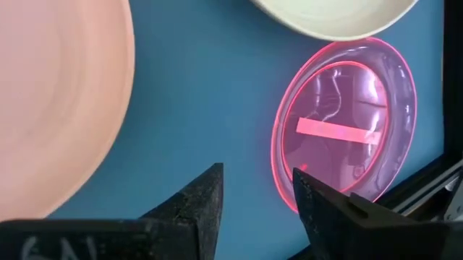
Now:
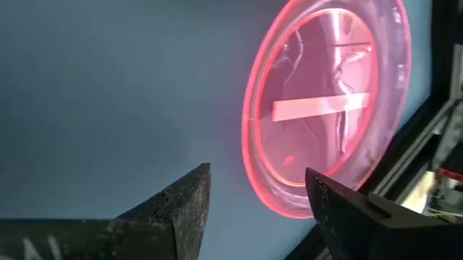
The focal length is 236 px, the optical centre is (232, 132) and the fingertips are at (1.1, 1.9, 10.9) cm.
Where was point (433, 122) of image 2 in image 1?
[444, 176]
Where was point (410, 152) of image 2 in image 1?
[418, 197]
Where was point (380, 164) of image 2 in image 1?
[387, 196]
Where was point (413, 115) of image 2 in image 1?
[425, 167]
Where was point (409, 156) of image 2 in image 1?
[417, 200]
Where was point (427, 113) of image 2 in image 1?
[440, 168]
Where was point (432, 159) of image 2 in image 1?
[443, 215]
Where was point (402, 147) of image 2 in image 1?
[412, 190]
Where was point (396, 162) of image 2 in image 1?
[403, 201]
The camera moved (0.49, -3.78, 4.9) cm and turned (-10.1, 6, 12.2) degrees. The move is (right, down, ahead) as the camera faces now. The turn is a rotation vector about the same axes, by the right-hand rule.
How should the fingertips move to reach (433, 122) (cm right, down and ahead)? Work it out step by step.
Match in image 1: (444, 176)
Lens distortion: small
With the camera's turn undone = (444, 176) rotated by (10.1, -6, -12.2) degrees = (403, 93)
Disparity in x = 403 - 433 = -30 px
Pixels from centre = 403 - 232 = 171 px
Depth = (focal length · move right - pixels from centre · move ahead) / disparity = (236 · 0.49 - 171 · 4.9) / (-30) = (115.64 - 837.9) / (-30) = -722.26 / (-30) = 24.1 cm
Right of the camera ≈ 20.8 cm
Down from the camera ≈ -1.0 cm
Offset = (right, down, depth) - fingertips = (20.8, -1.0, 24.1) - (1.1, 1.9, 10.9) = (19.7, -2.9, 13.2) cm
Between the fingers? no
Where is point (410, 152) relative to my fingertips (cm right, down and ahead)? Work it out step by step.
Match in image 1: (418, 197)
Lens distortion: small
With the camera's turn undone = (418, 197) rotated by (10.1, -6, -12.2) degrees = (383, 117)
Disparity in y = 117 - 152 = -35 px
Pixels from centre = 117 - 132 = -15 px
Depth = (focal length · move down - pixels from centre · move ahead) / disparity = (236 · (-3.78) - (-15) · 4.9) / (-35) = (-892.08 - (-73.5)) / (-35) = -818.58 / (-35) = 23.4 cm
Right of the camera ≈ 17.9 cm
Down from the camera ≈ 2.0 cm
Offset = (right, down, depth) - fingertips = (17.9, 2.0, 23.4) - (1.1, 1.9, 10.9) = (16.8, 0.1, 12.5) cm
Between the fingers? no
